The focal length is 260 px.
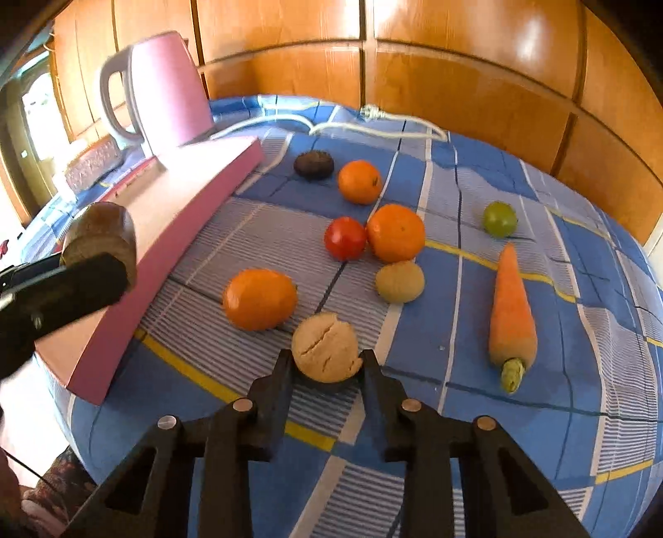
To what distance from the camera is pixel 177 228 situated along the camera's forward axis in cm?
15.9

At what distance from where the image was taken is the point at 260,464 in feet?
0.305

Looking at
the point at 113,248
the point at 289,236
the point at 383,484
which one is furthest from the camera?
the point at 289,236

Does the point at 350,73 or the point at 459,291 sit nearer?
the point at 459,291

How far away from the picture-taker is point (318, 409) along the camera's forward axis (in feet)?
0.360

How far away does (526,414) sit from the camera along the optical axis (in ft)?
0.308

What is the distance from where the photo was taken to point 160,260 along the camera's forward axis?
149 mm

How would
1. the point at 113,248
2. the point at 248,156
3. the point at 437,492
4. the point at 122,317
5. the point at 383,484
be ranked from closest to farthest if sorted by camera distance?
the point at 437,492, the point at 113,248, the point at 383,484, the point at 122,317, the point at 248,156

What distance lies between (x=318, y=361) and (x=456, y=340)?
83 millimetres

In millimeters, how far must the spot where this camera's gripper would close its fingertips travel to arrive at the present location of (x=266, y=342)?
34

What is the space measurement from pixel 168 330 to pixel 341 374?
0.111 m

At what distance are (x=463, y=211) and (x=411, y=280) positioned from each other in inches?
5.08

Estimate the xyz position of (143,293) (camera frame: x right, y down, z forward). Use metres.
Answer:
(-0.119, 0.003, 0.136)

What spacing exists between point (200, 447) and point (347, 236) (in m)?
0.139

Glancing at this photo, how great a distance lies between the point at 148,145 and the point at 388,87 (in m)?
0.429

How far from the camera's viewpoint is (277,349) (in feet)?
0.427

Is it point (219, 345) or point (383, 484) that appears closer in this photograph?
point (383, 484)

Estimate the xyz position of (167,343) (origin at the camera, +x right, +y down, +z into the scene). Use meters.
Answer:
(-0.096, 0.034, 0.130)

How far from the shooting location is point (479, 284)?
15.7 centimetres

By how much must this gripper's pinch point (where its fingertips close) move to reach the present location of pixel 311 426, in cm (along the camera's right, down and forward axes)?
(-0.8, 2.7, -2.5)

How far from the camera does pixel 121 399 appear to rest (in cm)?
10.6

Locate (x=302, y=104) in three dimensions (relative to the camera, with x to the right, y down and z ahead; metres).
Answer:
(-0.044, -0.354, 0.396)

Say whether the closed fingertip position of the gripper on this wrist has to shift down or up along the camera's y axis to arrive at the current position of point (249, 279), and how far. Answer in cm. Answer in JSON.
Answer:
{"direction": "up", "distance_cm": 4.1}

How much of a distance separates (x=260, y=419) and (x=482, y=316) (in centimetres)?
14.1

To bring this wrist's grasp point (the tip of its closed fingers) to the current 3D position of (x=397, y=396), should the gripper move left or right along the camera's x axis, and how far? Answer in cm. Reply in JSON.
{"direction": "right", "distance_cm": 2.5}

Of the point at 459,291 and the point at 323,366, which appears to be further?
the point at 459,291

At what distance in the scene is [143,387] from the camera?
11.2 centimetres
